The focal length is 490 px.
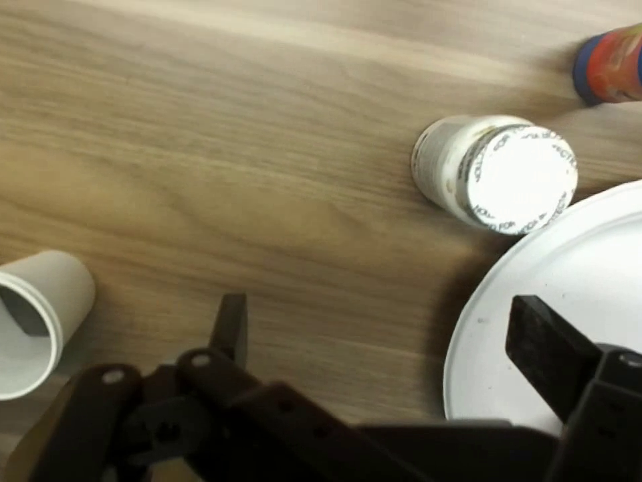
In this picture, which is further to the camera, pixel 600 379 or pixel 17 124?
pixel 17 124

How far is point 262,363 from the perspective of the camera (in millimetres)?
290

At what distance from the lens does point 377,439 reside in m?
0.090

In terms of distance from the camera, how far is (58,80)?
0.817 feet

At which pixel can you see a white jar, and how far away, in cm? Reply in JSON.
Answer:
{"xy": [493, 175], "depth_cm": 18.2}

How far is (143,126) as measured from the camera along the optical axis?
255mm

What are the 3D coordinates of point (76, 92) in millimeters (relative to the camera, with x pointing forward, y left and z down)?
(250, 129, -78)

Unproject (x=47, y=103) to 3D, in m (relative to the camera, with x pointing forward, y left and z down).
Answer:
(0.251, 0.145, -0.073)

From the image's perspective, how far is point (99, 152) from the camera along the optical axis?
0.847 feet

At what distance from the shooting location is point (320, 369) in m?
0.291

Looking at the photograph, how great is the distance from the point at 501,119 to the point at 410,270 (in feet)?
0.341

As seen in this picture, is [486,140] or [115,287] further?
[115,287]

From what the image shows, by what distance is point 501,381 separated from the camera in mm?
295

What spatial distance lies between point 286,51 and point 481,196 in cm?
12.8

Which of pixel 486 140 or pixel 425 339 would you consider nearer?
pixel 486 140

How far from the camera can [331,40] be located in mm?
248

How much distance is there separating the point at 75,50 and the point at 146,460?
219mm
